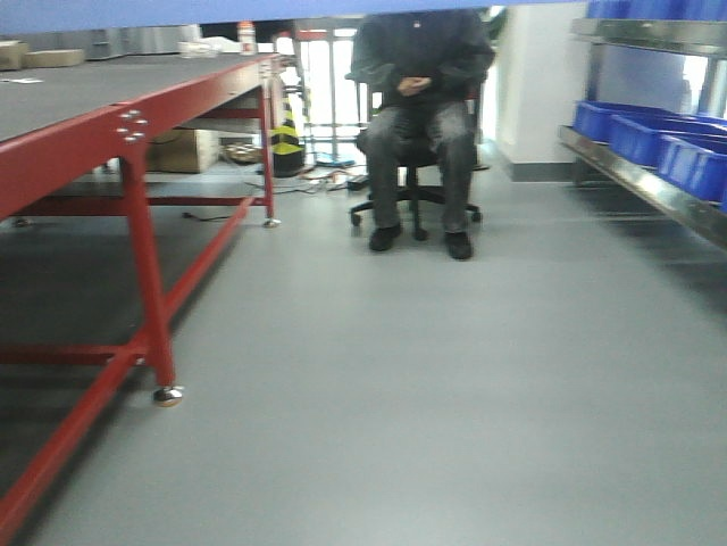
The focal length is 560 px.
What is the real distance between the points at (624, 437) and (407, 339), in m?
0.69
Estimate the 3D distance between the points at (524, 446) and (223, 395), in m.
0.81
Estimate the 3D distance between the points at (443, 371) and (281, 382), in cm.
47.1
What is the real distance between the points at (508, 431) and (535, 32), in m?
2.47
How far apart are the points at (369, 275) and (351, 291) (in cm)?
16.8
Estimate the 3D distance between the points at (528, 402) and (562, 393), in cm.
11.8
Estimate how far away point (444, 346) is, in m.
1.76
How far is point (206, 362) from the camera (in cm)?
173.1
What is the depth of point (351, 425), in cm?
143.1
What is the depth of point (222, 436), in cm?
139.3
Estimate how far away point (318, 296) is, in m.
2.06
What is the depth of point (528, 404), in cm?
148.7
